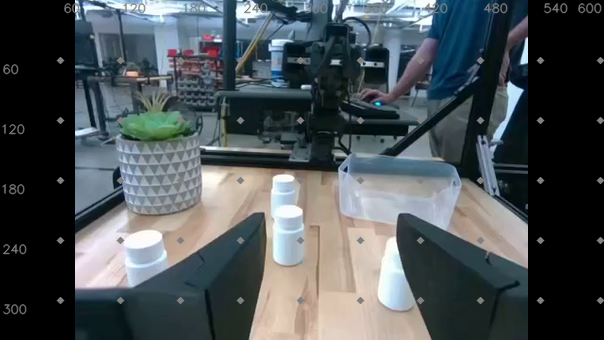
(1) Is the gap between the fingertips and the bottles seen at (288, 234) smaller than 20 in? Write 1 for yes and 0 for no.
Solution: 1
